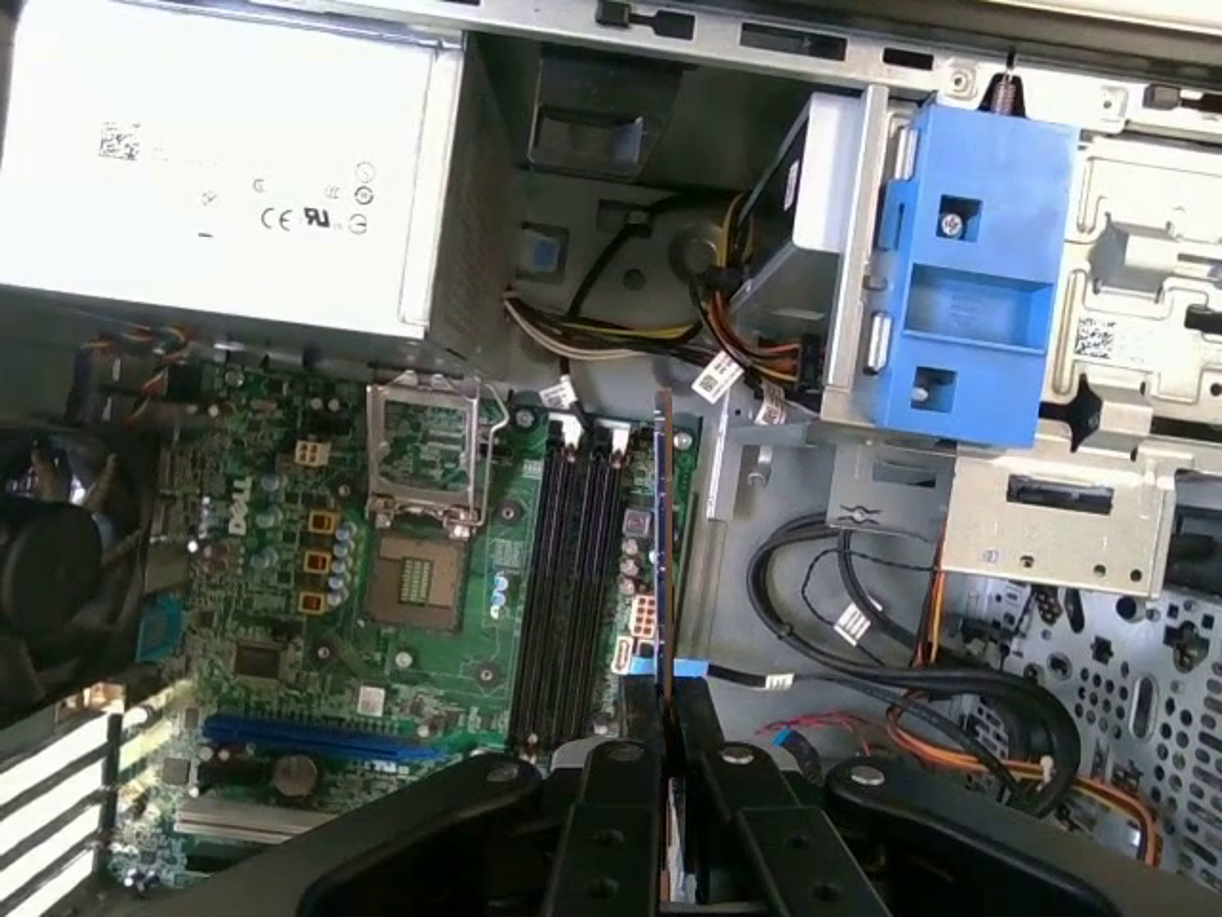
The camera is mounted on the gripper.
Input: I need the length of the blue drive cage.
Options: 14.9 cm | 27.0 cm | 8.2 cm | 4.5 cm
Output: 8.2 cm
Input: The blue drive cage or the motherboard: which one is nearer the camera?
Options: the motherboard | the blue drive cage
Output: the blue drive cage
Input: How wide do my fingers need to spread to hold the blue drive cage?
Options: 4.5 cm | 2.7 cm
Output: 4.5 cm
